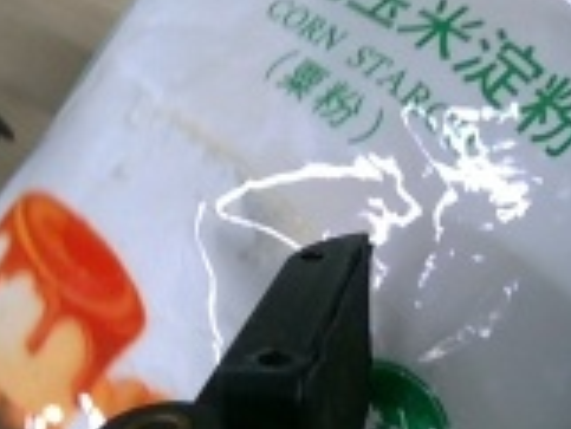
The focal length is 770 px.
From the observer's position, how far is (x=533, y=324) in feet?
0.270

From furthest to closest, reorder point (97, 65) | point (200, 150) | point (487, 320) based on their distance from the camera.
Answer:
point (97, 65) → point (200, 150) → point (487, 320)

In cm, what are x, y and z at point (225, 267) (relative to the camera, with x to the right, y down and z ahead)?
(-0.7, 0.7, 10.1)

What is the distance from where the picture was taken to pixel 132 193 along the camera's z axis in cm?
11.0

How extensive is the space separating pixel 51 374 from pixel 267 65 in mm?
50

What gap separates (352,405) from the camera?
0.270ft

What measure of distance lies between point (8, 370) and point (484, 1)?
0.259 feet

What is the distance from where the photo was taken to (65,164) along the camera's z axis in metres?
0.120

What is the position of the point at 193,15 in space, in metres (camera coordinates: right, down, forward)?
(-0.013, -0.031, 0.125)

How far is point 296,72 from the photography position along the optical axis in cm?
10.6

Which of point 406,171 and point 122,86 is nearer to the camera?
point 406,171

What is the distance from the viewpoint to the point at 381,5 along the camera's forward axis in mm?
105

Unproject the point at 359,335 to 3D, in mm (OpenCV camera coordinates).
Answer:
(8, 13, 85)

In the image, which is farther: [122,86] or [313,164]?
[122,86]

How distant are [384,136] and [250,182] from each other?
19 mm

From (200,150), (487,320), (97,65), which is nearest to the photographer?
(487,320)

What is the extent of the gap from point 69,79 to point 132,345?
0.132 m

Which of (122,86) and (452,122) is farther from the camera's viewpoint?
(122,86)

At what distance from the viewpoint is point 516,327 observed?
8.3 cm

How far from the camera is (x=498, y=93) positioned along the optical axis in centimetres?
9.2

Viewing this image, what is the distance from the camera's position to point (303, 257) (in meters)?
0.090
